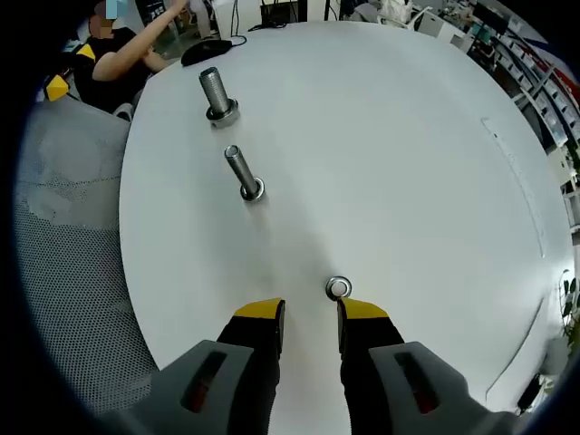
How far is the spot at pixel x=182, y=279 from me, looking through this camera, in centimetres? Use a full sentence.
The image puts the spot at pixel x=182, y=279 at a depth of 13.6 cm.
Determine whether the spot at pixel x=247, y=202 is positioned farther from the camera than the spot at pixel x=202, y=106. (yes/no)
No
Tell me the distance between the camera and the spot at pixel x=220, y=212. I need it in centimetres. Use a full sentence.
The distance from the camera to the spot at pixel x=220, y=212 is 15.2 cm.
Distance of the spot at pixel x=150, y=204 from camera < 38 cm? (yes/no)
Yes
What's the distance to the spot at pixel x=246, y=283 from the camera position, in centimetres? Use a full sentence.
The spot at pixel x=246, y=283 lies at roughly 13.6 cm from the camera.
What's the z-distance of the spot at pixel x=173, y=246 from the camera, in centimetres? Use a full sentence.
The spot at pixel x=173, y=246 has a depth from the camera of 14.4 cm.
